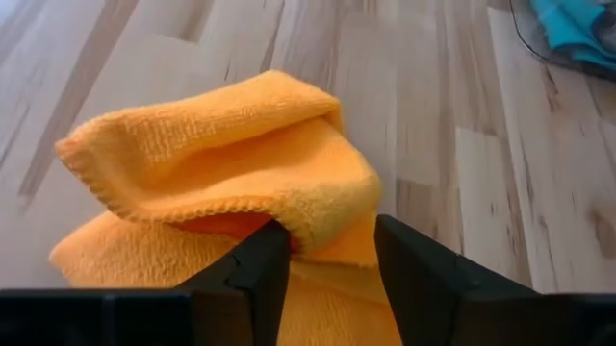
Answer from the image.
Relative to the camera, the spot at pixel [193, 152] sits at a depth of 11.7 centimeters.
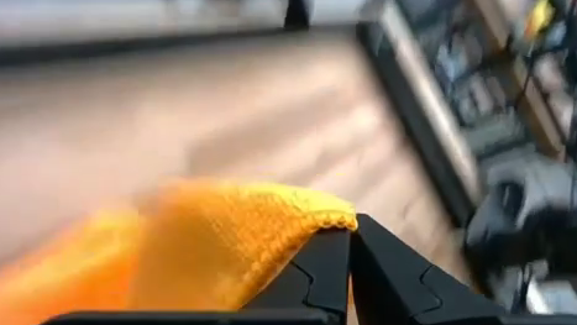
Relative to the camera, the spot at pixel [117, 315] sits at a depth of 3.7 centimeters.
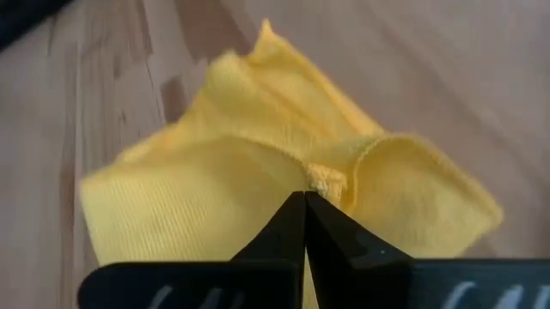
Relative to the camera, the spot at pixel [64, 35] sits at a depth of 30.8 centimeters.
